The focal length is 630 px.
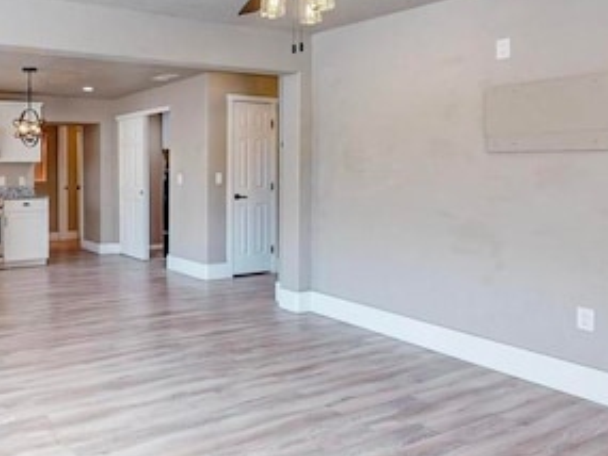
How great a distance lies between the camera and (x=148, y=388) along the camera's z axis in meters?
3.76

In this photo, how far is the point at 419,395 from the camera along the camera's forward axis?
390 cm

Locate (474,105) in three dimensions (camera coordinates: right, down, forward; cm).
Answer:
(113, -85, 440)

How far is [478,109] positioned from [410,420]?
210 centimetres

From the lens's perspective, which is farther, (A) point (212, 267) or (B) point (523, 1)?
(A) point (212, 267)

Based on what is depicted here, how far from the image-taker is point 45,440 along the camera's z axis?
3009mm

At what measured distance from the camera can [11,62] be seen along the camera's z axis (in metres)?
6.04

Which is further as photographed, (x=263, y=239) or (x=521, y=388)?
(x=263, y=239)

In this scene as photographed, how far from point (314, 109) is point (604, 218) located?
8.48 feet

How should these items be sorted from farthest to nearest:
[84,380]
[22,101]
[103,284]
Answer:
[22,101] → [103,284] → [84,380]

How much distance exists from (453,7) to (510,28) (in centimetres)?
48

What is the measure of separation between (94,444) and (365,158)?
3.09 meters

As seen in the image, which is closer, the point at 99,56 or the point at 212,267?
the point at 99,56

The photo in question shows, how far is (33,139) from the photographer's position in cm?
819

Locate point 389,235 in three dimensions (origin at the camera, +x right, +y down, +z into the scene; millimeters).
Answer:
(633, 38, 5065)

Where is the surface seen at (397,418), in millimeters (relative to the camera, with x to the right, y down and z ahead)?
(467, 989, 3527)

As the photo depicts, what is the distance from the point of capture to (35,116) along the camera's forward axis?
815cm

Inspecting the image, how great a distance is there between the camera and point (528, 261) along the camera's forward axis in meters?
4.21

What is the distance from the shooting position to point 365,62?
5.09 meters

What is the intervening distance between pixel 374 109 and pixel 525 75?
1.27 meters

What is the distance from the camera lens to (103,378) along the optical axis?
12.8 ft

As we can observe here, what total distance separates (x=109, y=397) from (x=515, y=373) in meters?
2.52

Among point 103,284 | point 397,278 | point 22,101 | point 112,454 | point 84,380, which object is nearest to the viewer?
point 112,454
